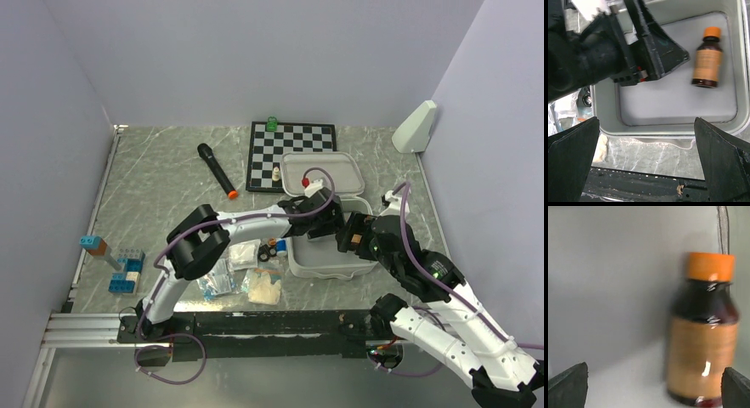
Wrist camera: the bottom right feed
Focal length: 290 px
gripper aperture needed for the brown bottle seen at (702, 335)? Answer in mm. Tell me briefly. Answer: About 45 mm across.
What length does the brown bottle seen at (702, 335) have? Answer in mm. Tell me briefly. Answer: 100 mm or so.
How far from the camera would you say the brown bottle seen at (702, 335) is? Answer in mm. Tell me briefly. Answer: Approximately 181 mm.
